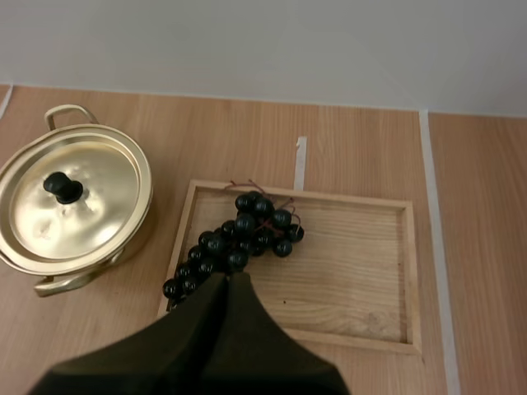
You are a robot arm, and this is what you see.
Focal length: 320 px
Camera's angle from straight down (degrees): 25
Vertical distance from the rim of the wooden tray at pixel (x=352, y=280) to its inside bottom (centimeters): 1.6
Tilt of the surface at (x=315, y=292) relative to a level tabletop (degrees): 0
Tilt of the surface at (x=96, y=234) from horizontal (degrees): 6
